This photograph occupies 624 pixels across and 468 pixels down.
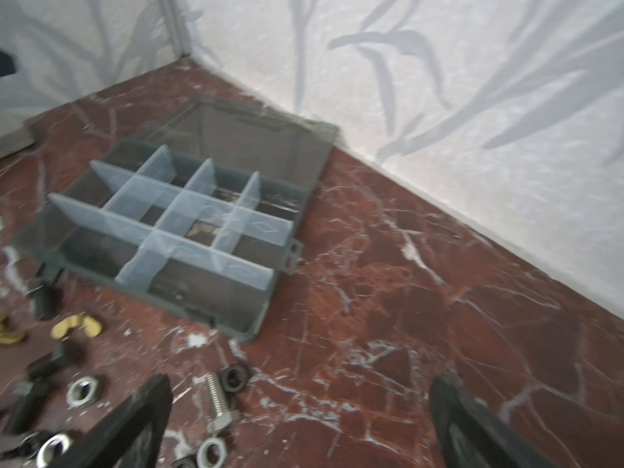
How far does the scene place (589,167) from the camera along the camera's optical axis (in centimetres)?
32.2

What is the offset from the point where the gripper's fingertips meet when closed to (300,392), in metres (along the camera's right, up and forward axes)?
(-0.006, -0.102, 0.176)

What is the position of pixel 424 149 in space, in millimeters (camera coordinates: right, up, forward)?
(179, 126, 434)

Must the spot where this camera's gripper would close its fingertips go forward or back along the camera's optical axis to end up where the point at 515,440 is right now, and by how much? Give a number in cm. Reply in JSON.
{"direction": "back", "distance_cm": 2.8}

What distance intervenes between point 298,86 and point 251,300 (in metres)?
0.409

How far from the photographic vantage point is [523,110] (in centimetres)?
33.0

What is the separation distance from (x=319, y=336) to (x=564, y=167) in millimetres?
349

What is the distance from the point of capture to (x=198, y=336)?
288 millimetres

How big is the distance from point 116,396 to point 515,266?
0.505 m

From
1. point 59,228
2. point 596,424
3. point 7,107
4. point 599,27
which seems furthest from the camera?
point 7,107

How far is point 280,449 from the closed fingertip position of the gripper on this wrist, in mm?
203

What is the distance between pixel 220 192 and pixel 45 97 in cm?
49.6

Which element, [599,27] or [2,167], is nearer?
[599,27]

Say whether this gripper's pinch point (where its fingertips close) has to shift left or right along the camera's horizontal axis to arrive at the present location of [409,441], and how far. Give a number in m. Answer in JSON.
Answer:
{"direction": "right", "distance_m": 0.100}

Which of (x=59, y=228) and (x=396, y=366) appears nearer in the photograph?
(x=396, y=366)

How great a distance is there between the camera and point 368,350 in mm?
300

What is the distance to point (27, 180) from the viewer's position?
387 millimetres

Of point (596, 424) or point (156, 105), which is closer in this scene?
point (596, 424)

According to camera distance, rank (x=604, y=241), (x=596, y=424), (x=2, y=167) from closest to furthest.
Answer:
(x=596, y=424)
(x=604, y=241)
(x=2, y=167)

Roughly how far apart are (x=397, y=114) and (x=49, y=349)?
0.538 metres

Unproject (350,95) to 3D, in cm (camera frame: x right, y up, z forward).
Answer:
(6.5, 22.6, 46.5)

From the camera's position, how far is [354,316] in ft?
1.050

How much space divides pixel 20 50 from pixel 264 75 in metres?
0.463

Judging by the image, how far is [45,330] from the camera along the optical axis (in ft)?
0.902

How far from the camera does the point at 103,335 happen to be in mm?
278

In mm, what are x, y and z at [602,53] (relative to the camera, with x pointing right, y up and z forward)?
(277, 161, 270)

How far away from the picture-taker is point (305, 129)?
1.673ft
